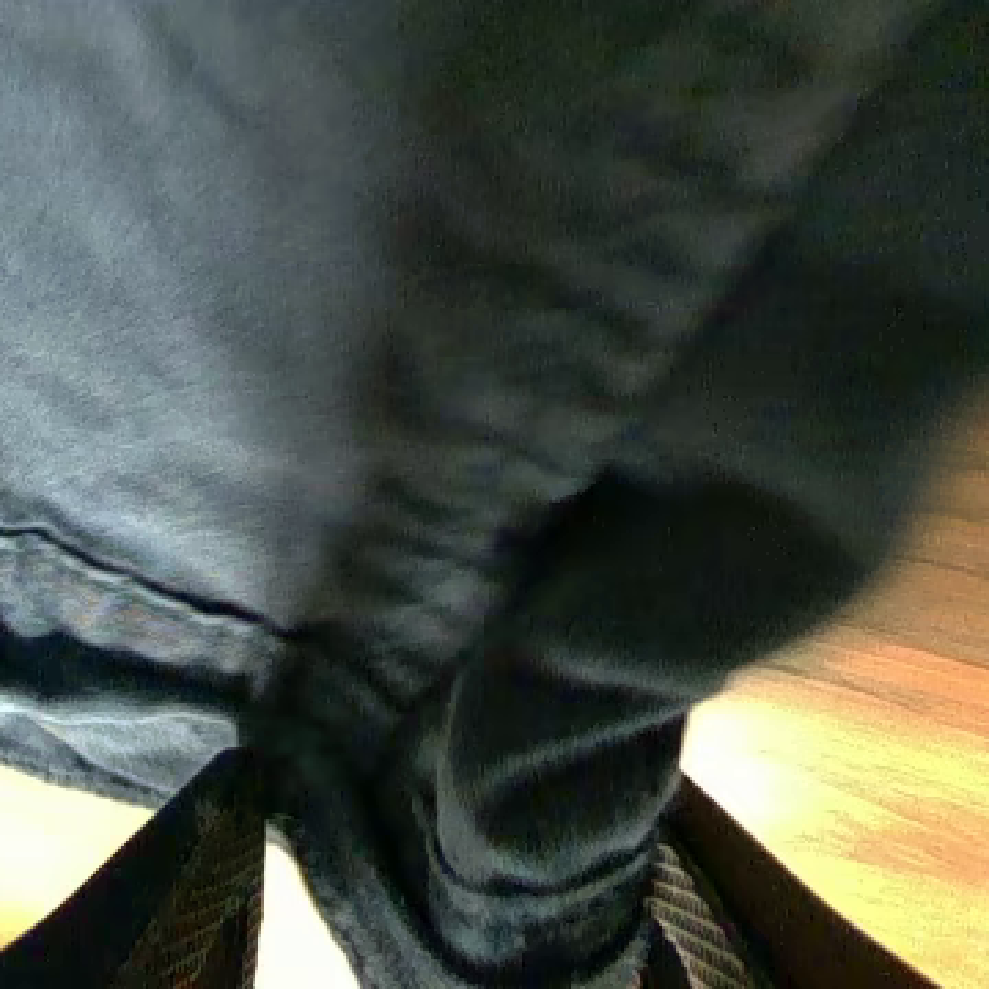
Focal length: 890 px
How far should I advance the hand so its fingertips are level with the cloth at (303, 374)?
7mm
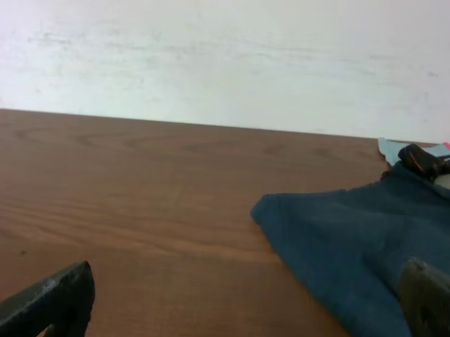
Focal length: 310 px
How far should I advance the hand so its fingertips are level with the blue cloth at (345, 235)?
197mm
